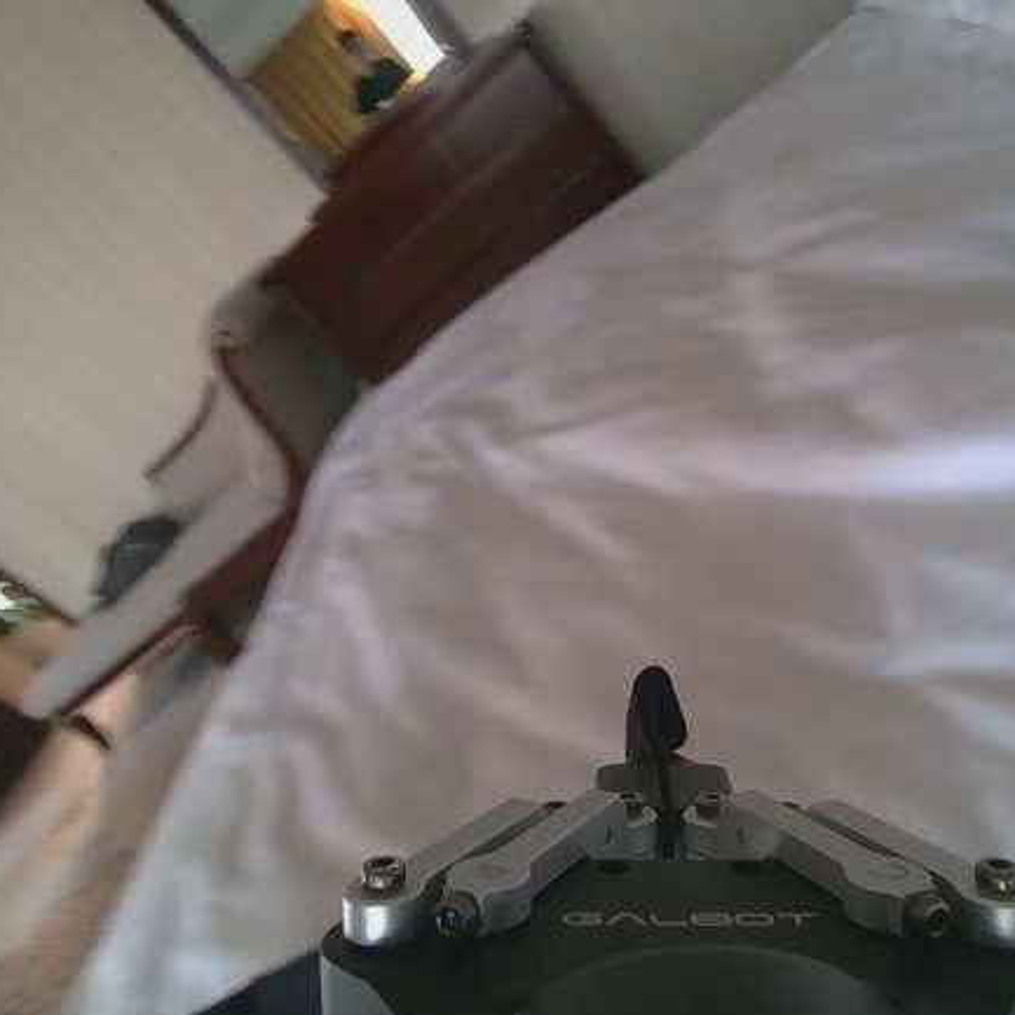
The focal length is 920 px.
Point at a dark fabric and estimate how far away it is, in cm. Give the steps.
Pixel: (141, 545)
Edges: (93, 591), (168, 517)
Apparent size = √((168 − 93)² + (591 − 517)²) = 105 px
True size ≈ 41.3 cm
Distance from the camera = focal length × true size ÷ apparent size = 920 × 41.3 ÷ 105 = 361.9 cm
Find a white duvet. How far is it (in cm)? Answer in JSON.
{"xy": [938, 423], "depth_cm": 48.5}
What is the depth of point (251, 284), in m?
2.90
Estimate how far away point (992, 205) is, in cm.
61.6
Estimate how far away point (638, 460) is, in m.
0.71
